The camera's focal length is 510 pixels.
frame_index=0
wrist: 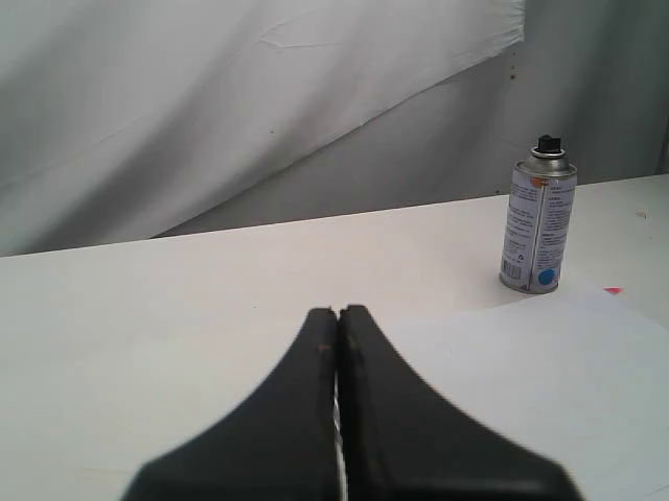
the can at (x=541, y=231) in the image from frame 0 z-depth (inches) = 20.0
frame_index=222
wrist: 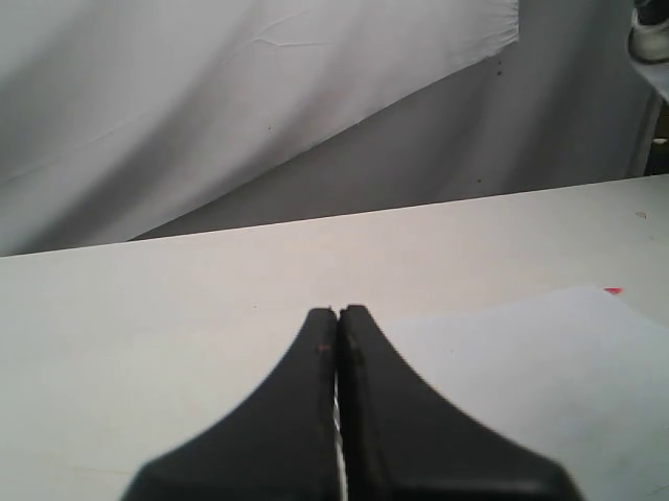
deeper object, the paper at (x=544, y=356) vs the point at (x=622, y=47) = point at (x=622, y=47)
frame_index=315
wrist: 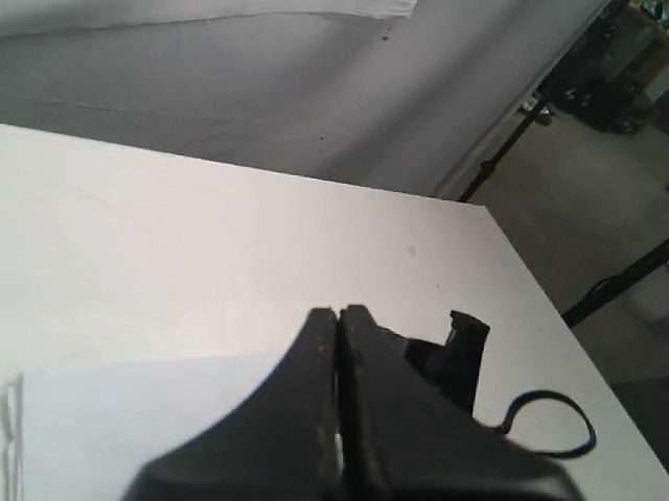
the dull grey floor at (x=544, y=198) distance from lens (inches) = 139.9
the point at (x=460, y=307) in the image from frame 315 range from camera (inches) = 31.0
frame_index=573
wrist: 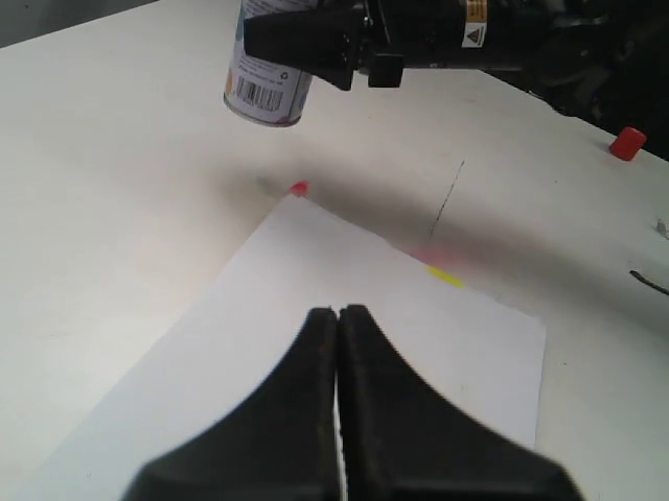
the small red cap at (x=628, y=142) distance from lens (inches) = 28.7
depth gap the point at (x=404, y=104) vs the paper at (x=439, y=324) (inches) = 10.7
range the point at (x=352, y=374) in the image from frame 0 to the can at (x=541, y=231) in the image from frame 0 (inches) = 18.3
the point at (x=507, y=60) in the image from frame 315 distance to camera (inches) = 46.3
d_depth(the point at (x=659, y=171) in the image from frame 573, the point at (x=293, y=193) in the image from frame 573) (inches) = 12.2
